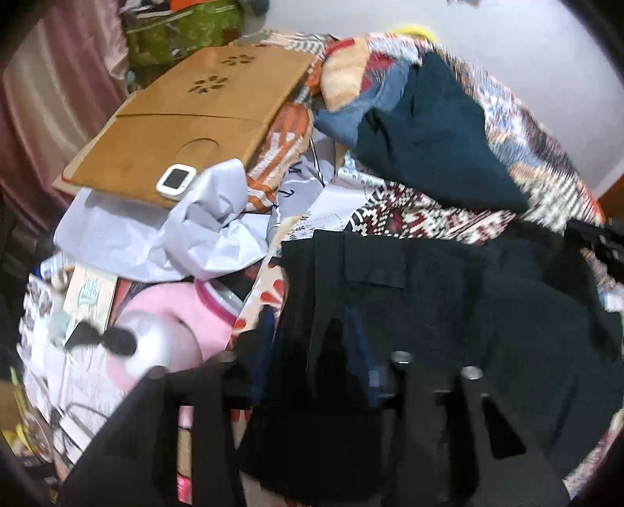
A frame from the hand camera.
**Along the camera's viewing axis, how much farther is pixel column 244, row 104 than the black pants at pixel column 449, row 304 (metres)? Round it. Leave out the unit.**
0.18

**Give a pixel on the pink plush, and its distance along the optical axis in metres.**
column 174, row 331, 0.20 metres

